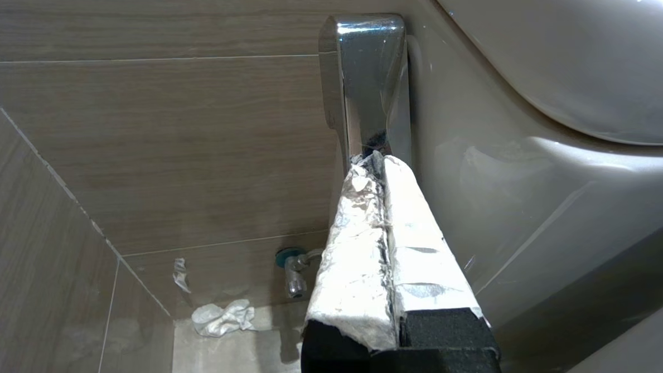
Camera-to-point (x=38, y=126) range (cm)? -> 38.2 centimetres
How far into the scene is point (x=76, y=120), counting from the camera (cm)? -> 38.4 centimetres
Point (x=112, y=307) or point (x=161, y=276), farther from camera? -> Point (x=161, y=276)
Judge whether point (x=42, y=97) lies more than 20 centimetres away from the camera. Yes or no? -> Yes
